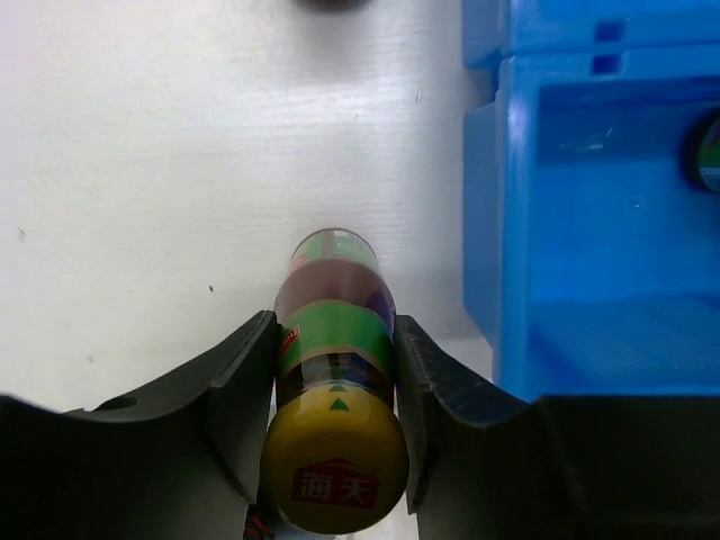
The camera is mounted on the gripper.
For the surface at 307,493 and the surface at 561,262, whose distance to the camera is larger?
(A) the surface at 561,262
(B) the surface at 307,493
(A)
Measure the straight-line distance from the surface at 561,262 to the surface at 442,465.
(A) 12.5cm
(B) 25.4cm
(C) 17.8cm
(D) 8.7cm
(B)
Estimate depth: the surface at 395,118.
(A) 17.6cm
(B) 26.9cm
(B)
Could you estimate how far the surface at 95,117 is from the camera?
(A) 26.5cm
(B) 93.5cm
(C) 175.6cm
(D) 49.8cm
(A)
